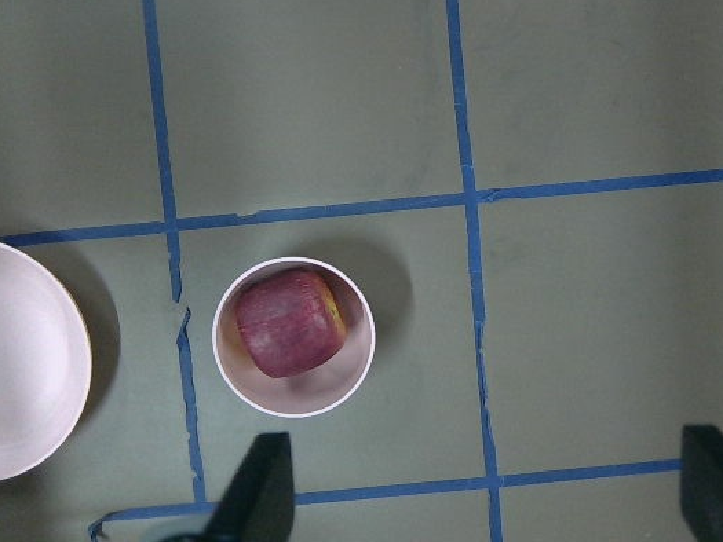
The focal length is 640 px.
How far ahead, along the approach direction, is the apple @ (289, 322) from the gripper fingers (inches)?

roughly 12.0 inches

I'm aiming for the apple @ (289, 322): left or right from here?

left

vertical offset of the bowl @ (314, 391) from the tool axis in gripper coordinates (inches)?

down 4.5 inches

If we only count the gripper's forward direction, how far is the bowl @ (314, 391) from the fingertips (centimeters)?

roughly 32.3 centimeters

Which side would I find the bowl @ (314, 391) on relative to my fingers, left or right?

left

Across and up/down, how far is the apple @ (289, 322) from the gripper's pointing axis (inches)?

left 4.8 inches, down 2.1 inches

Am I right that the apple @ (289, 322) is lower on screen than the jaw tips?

no

